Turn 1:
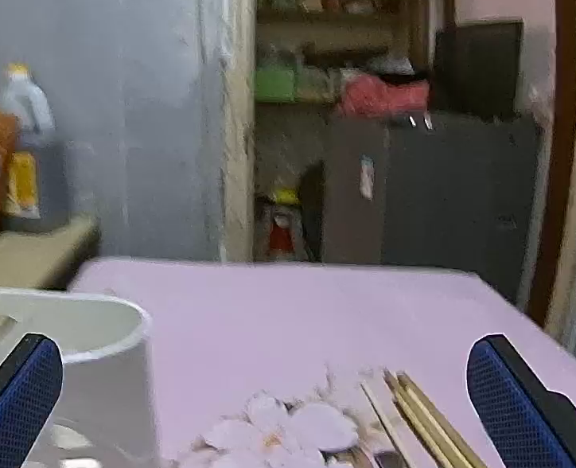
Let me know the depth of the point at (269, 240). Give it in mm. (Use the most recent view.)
1802
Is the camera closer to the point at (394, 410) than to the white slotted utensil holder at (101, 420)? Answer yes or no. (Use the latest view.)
no
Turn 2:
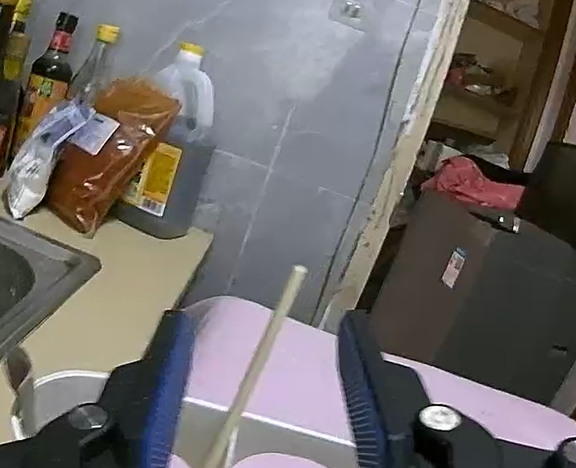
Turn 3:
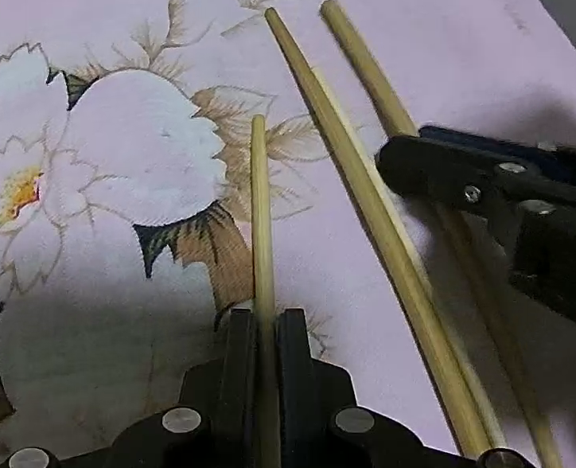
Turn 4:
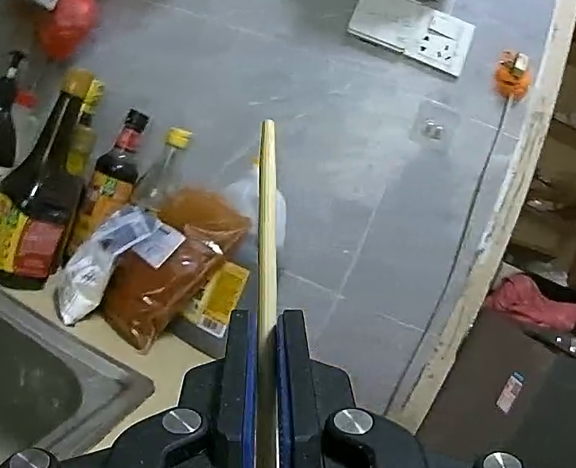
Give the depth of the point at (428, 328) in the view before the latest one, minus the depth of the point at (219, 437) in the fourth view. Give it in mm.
61
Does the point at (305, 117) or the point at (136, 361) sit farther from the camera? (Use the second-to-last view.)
point at (305, 117)
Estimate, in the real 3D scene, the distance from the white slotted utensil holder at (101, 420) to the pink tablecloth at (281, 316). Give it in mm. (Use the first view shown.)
298
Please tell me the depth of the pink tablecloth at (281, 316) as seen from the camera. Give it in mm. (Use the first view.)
458
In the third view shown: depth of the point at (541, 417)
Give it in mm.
137
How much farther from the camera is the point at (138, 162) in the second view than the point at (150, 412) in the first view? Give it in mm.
391
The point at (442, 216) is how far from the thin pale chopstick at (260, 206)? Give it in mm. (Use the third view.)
62
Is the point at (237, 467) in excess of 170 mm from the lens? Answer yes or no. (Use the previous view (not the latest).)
no
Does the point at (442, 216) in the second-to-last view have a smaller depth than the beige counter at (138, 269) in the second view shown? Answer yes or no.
yes
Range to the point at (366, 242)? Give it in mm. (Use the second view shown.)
739
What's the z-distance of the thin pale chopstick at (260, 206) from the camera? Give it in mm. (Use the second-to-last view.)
138
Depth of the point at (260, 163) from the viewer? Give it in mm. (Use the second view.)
701
